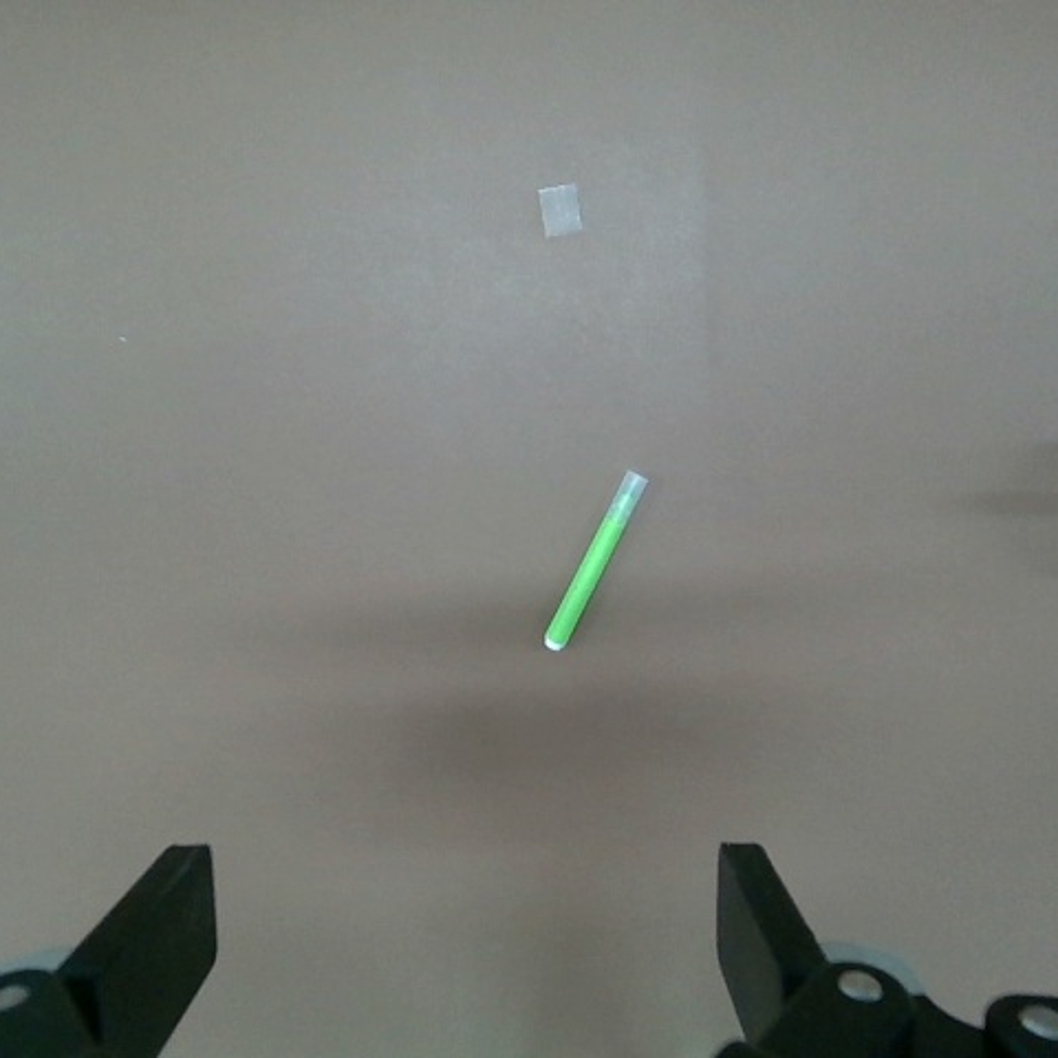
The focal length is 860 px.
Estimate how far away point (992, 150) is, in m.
0.53
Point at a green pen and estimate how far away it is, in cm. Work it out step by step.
Location: (600, 549)
Opposite edges: (551, 649), (638, 474)
Span in pixels = sqrt((638 - 551)**2 + (649 - 474)**2) = 195 px
Physical span ~ 13.2 cm
Distance from the camera = focal length * physical span / span in pixels = 860 * 13.2 / 195 = 58.2 cm
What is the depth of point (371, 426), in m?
0.57
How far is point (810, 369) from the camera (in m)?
0.55
